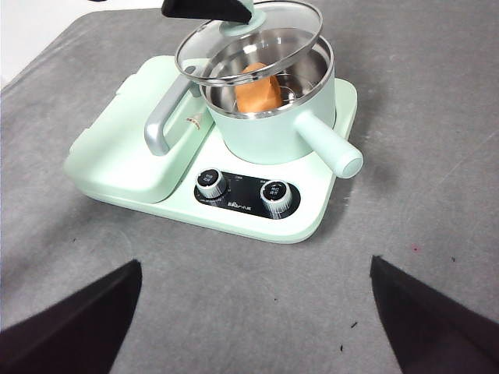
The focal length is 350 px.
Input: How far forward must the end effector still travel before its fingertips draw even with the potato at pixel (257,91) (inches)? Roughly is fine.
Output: 12 inches.
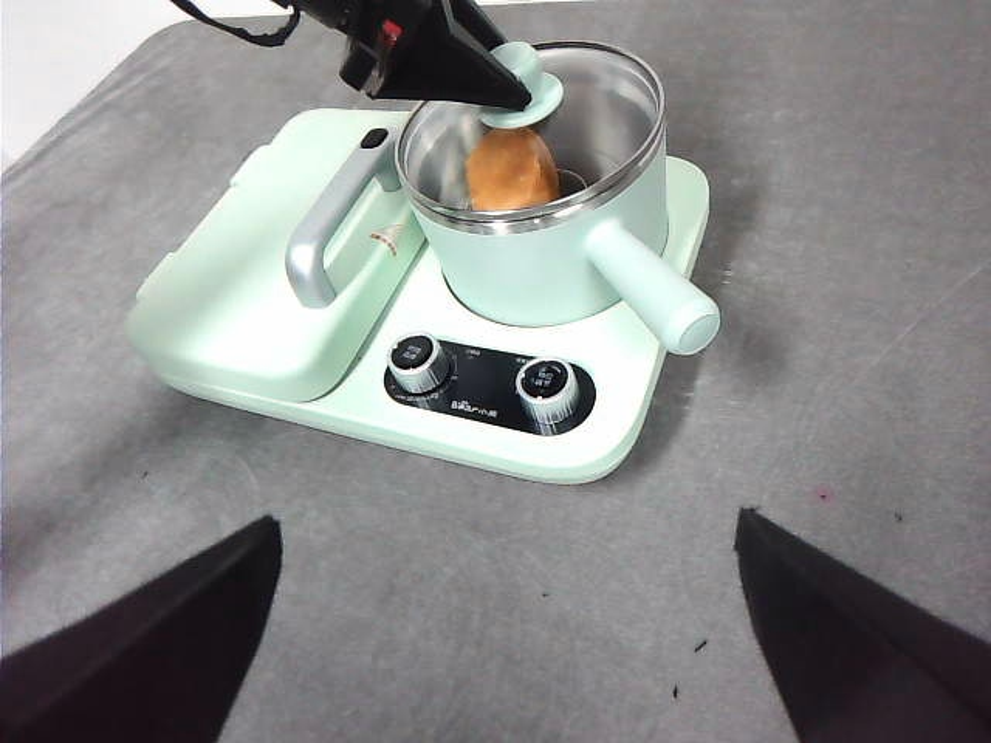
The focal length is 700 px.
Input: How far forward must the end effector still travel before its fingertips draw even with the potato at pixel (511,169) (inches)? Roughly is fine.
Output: 12 inches.
